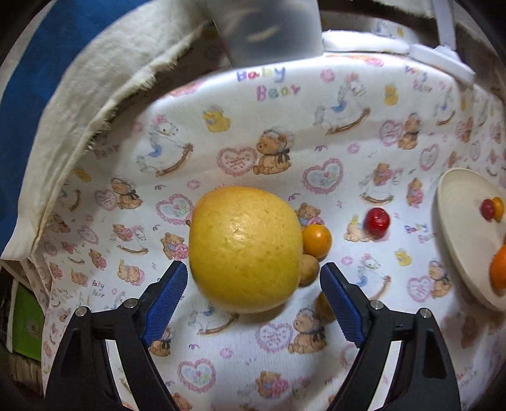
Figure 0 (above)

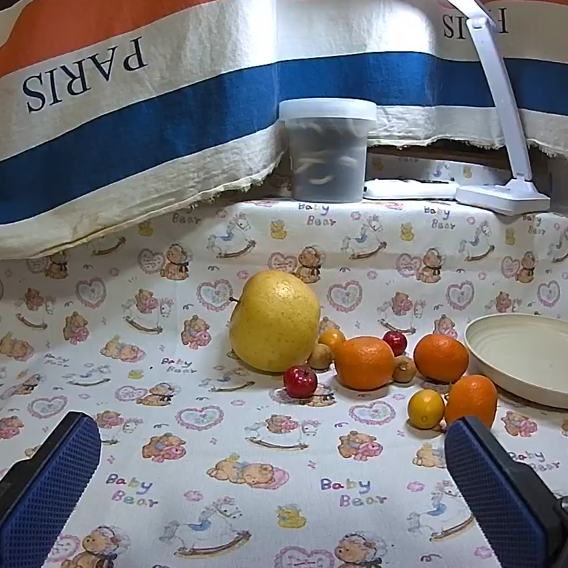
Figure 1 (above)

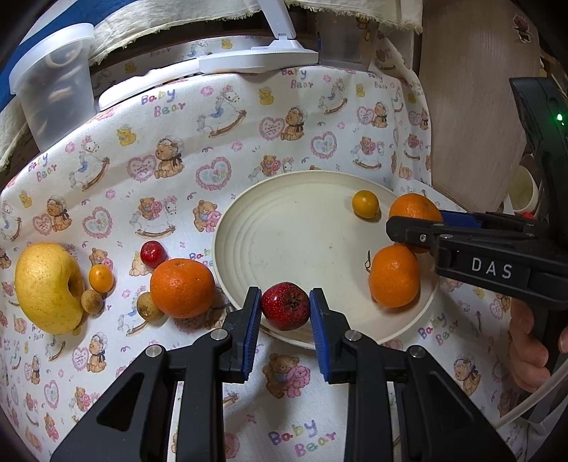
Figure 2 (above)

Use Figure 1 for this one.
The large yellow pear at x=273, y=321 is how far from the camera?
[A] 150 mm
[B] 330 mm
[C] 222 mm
[B]
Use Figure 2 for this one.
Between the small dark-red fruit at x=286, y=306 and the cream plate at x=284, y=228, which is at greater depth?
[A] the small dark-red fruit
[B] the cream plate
[B]
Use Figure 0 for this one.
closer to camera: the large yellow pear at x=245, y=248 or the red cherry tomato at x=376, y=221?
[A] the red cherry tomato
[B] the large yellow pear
[B]
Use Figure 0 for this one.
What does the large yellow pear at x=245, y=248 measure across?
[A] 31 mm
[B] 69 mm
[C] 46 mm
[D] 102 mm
[B]
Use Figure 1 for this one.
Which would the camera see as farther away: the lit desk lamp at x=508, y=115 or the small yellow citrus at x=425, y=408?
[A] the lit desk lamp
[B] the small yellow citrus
[A]
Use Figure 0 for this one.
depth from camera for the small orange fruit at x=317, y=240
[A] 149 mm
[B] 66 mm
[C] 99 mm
[A]
